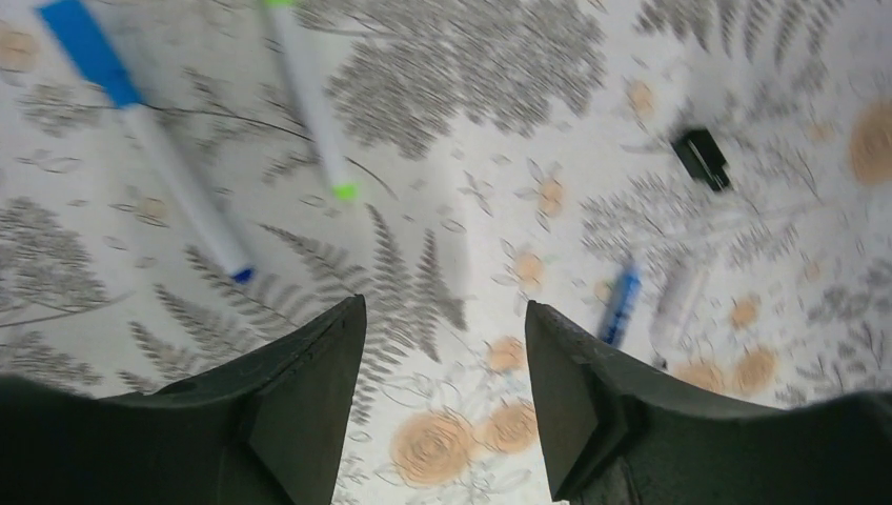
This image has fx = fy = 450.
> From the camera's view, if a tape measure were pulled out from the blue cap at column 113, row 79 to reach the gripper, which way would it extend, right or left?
Right
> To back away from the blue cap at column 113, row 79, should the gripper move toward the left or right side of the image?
Right
